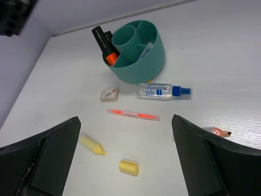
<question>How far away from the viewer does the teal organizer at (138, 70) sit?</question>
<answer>about 36.5 centimetres</answer>
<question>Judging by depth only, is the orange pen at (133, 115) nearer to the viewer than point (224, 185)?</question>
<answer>no</answer>
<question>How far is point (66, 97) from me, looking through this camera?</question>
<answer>about 55.0 centimetres</answer>
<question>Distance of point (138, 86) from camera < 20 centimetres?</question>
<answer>no</answer>
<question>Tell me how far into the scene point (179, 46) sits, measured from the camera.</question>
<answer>about 43.5 centimetres</answer>
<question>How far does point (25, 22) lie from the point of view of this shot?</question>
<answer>about 20.1 centimetres</answer>
